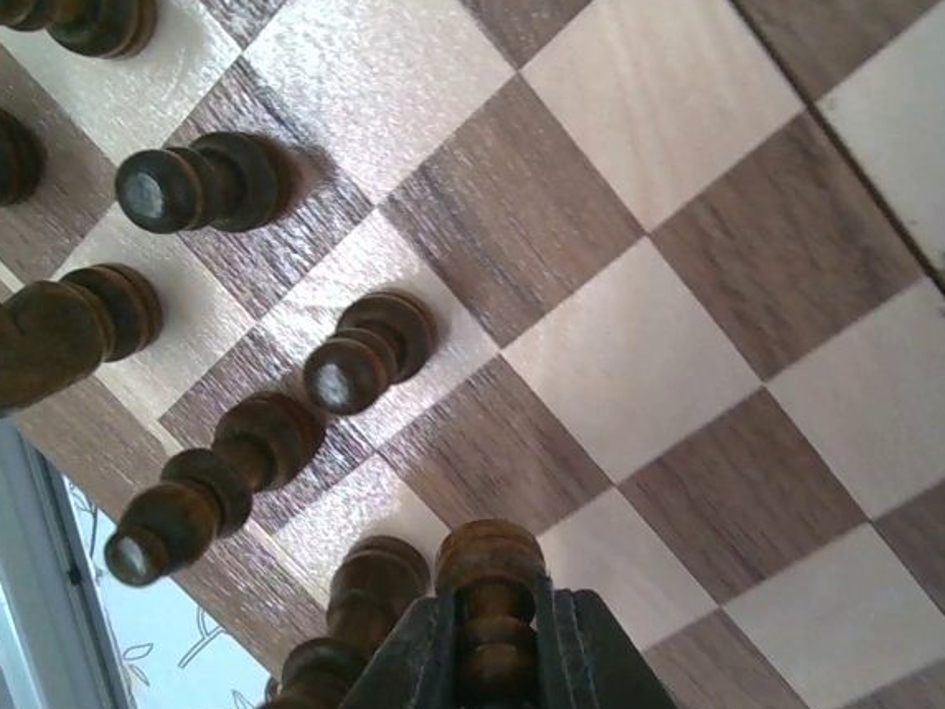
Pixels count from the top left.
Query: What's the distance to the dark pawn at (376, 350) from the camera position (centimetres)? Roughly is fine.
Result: 10 cm
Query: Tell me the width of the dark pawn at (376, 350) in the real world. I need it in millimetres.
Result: 12 mm
